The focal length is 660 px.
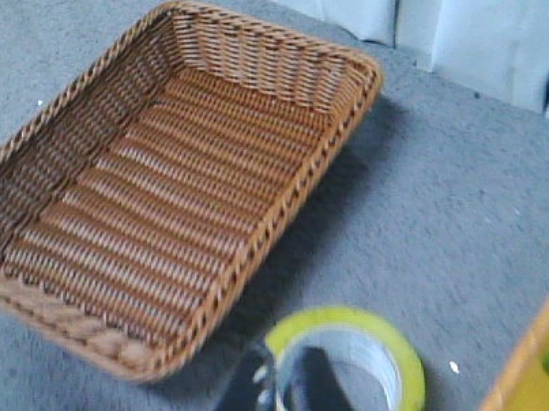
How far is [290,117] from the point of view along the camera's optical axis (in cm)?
61.7

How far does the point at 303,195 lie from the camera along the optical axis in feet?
1.621

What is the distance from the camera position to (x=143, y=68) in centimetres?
62.8

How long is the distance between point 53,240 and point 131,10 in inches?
12.70

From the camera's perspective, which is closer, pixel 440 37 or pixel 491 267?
pixel 491 267

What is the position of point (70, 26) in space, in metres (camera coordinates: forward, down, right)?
(0.745, -0.198, -0.226)

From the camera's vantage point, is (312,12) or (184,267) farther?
(312,12)

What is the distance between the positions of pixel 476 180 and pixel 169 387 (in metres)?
0.308

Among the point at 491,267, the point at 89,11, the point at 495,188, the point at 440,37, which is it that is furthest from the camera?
the point at 89,11

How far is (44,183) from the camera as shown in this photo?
56.3cm

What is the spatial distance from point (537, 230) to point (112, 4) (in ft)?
1.698

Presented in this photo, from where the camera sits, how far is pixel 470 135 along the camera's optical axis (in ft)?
1.992

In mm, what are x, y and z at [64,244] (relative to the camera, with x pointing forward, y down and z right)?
(545, 32, -171)

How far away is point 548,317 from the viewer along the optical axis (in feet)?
1.375

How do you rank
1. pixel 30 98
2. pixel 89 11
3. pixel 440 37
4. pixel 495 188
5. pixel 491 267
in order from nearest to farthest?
pixel 491 267
pixel 495 188
pixel 440 37
pixel 30 98
pixel 89 11

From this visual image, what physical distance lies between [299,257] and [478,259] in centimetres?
14.2

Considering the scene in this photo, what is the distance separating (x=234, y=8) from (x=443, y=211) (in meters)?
0.340

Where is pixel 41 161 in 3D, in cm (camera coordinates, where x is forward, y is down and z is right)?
(55.8, -3.7, -19.4)

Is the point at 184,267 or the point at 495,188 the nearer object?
the point at 184,267

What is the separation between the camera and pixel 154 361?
422mm

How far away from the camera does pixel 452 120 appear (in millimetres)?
620

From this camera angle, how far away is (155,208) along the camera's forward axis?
1.845 feet

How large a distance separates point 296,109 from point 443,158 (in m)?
0.141
